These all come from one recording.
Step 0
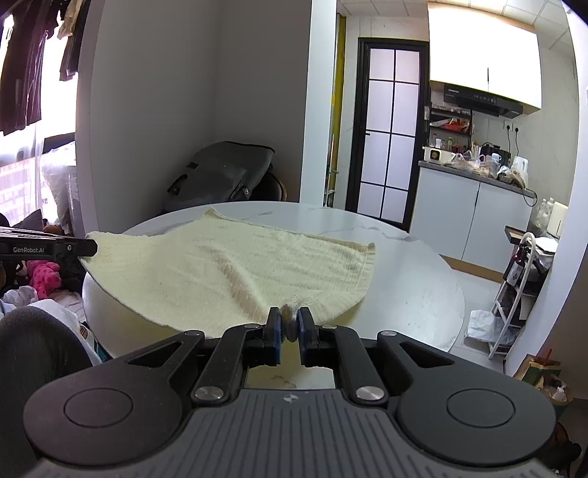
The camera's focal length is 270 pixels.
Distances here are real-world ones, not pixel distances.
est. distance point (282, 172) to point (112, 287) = 92.8 cm.
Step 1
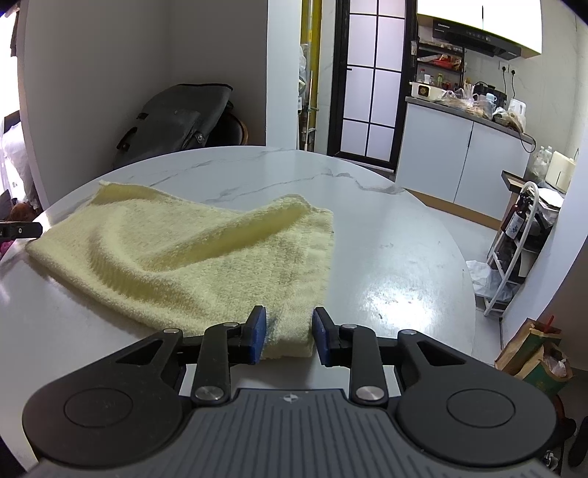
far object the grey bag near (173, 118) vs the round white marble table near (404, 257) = The grey bag.
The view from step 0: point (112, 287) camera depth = 19.8 cm.
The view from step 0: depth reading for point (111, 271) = 22.3 cm.
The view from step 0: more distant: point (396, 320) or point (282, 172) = Point (282, 172).
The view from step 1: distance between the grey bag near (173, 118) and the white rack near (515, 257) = 137.3 cm.
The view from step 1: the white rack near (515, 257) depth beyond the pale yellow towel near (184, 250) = 66.3 cm.
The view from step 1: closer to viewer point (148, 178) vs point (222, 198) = Point (222, 198).
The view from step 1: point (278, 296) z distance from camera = 16.3 cm.
